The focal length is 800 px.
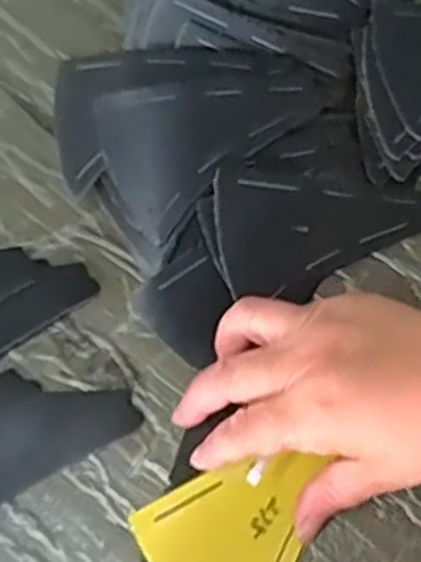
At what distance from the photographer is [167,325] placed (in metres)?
0.42

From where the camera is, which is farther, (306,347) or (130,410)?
(130,410)

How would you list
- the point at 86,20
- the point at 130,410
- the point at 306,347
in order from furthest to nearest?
the point at 86,20, the point at 130,410, the point at 306,347

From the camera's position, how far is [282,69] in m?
0.43

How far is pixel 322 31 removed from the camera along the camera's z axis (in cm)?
44.2

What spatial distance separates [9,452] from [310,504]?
0.15 m

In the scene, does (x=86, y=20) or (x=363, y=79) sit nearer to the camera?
(x=363, y=79)

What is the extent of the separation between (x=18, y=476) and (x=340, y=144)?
23.7 centimetres

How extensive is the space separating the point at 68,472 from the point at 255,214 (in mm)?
155

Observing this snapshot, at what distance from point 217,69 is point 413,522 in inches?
9.82

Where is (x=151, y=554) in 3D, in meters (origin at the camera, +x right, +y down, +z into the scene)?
(-0.025, 0.122, 0.386)

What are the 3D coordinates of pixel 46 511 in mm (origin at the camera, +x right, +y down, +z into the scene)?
(-75, 105, 400)

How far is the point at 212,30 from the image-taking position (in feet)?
1.40

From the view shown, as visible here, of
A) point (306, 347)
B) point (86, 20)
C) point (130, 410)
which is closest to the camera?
point (306, 347)

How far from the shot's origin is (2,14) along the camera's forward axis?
0.50 metres

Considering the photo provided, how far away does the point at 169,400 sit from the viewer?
1.359ft

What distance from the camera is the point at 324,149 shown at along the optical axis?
17.20 inches

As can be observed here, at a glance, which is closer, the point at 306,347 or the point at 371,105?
the point at 306,347

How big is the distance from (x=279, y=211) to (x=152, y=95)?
9.1 cm

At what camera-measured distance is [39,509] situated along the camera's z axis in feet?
1.31

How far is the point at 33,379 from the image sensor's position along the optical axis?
0.42 m

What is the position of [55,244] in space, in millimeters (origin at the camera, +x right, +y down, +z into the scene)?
(-84, -21, 448)

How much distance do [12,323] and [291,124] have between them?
0.593ft
